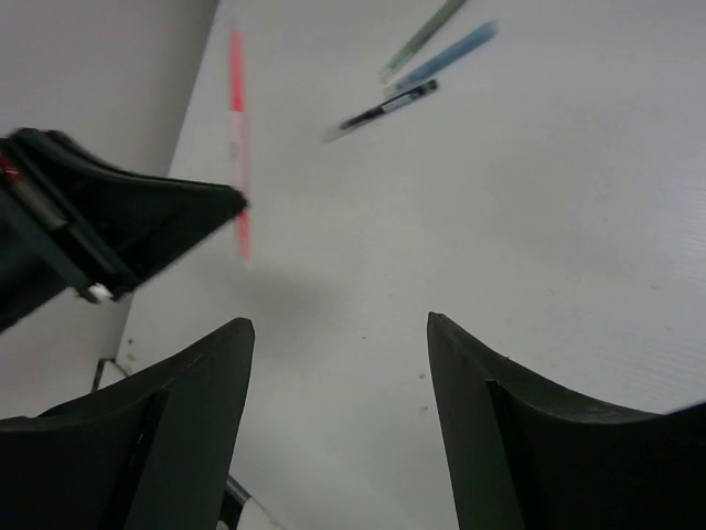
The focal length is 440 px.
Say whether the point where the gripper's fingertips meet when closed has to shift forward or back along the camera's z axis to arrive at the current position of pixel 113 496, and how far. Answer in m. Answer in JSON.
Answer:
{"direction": "back", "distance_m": 0.084}

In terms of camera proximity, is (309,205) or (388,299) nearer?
(388,299)

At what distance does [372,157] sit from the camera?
0.45 meters

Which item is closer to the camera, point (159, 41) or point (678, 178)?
point (678, 178)

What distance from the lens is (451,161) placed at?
1.274ft

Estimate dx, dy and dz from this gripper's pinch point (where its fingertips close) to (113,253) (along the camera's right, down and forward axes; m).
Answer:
(-0.127, -0.027, 0.087)

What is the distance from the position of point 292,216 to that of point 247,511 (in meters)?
0.33

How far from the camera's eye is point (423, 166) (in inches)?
15.97

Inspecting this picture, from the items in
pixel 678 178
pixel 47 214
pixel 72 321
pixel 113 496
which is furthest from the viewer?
pixel 72 321

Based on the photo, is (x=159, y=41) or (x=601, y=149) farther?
(x=159, y=41)

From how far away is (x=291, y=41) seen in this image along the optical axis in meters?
0.55

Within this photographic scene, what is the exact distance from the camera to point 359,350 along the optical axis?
0.42 metres

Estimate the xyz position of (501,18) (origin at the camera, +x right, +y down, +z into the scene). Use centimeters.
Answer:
(12.8, -21.9, 37.8)

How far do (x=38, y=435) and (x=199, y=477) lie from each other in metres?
0.06

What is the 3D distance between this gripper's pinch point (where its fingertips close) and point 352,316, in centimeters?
28.4

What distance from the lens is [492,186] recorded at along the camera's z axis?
0.36 meters

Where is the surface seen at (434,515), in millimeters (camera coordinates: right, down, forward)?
(64, 201, 352)

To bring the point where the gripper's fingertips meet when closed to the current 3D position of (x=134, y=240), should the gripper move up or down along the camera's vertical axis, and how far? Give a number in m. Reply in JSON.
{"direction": "up", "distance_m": 0.035}

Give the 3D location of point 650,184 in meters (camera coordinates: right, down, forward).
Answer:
(0.201, -0.057, 0.293)

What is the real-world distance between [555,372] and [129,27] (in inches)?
29.98

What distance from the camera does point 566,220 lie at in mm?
323

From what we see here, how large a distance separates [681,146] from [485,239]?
0.14 metres

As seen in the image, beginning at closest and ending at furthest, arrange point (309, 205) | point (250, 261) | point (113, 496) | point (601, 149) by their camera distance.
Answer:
point (113, 496)
point (601, 149)
point (309, 205)
point (250, 261)

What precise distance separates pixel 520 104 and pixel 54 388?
0.77 m

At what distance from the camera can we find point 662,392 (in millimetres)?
273

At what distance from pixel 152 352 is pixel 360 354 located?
1.269 feet

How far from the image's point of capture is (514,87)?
0.36m
